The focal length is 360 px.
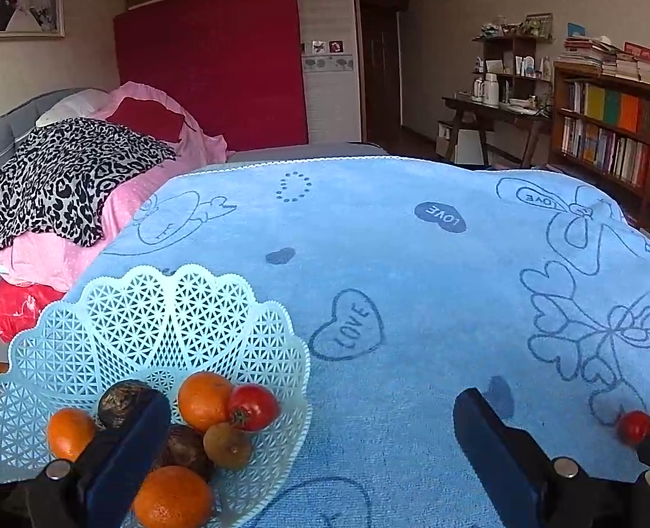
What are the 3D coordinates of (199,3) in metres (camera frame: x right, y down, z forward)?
(-1.155, -2.544, 2.647)

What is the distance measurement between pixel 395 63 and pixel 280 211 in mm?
5698

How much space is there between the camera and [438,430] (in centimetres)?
20.0

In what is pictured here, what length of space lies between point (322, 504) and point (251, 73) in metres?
3.52

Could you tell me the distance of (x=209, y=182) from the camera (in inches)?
20.60

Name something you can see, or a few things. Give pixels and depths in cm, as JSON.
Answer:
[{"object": "red wardrobe", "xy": [206, 67], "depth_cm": 293.9}, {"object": "pale blue lattice basket", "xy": [149, 312], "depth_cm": 25.5}, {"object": "small brown fruit", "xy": [227, 446], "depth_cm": 16.6}]

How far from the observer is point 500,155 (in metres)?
2.76

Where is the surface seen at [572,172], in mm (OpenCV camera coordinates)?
(1480, -577, 1738)

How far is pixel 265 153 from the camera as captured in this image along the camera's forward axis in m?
2.68

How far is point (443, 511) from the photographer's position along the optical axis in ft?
0.50

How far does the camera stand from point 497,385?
0.23 metres

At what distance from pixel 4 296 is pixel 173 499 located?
1.50 m

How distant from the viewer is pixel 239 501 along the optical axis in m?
0.14

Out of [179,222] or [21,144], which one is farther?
[21,144]

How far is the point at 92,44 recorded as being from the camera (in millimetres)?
2249

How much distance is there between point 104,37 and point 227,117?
5.078 feet

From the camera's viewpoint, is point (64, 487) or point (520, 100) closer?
point (64, 487)

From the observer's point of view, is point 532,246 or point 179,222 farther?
point 179,222
